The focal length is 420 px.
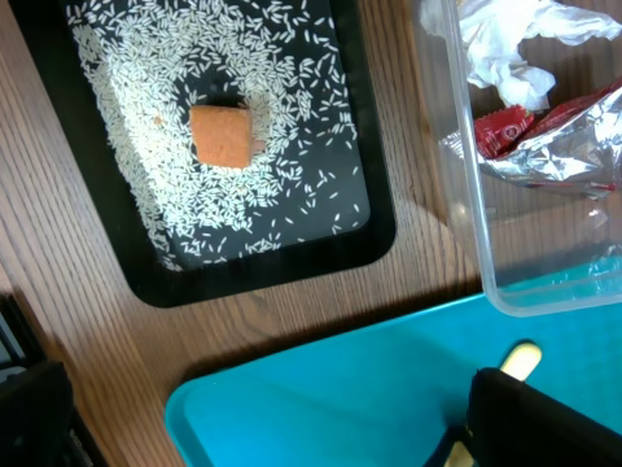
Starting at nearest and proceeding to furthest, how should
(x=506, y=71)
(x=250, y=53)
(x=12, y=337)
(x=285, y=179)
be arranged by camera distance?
(x=506, y=71), (x=250, y=53), (x=285, y=179), (x=12, y=337)

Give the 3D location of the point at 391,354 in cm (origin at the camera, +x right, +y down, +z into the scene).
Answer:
(6.6, 10.0, 35.5)

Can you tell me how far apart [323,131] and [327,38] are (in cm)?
5.8

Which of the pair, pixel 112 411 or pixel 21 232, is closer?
pixel 21 232

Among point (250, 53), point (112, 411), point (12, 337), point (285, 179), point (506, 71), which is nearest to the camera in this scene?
point (506, 71)

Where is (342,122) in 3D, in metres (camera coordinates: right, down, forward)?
(0.021, -0.075, 0.287)

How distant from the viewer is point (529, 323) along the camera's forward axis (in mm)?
350

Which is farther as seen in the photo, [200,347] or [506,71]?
[200,347]

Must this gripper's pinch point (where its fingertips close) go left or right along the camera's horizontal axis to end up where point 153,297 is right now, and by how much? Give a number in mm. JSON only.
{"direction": "left", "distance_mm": 103}

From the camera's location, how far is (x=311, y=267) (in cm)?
30.1

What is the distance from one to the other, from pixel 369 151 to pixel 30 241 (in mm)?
268

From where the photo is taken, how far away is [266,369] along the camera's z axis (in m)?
0.357

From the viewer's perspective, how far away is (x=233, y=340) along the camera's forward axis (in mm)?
349

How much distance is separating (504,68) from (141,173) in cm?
23.6

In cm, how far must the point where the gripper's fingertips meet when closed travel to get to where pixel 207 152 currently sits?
20.3

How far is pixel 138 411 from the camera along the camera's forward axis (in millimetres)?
373

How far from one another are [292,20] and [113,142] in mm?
146

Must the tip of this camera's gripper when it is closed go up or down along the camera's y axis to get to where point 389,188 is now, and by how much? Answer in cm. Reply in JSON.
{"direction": "up", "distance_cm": 6.3}

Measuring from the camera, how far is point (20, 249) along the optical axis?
1.026ft

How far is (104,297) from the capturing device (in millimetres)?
330

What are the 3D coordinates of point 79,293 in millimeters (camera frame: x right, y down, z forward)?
(-190, 50, 329)

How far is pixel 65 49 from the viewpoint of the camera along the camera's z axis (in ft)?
0.844

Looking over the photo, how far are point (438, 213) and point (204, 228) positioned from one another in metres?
0.173

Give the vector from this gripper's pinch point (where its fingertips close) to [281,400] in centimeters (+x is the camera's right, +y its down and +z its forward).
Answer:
(-1.6, 11.3, 27.4)

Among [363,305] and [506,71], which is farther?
[363,305]

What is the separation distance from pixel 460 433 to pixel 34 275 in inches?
15.08

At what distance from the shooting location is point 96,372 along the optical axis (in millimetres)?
356
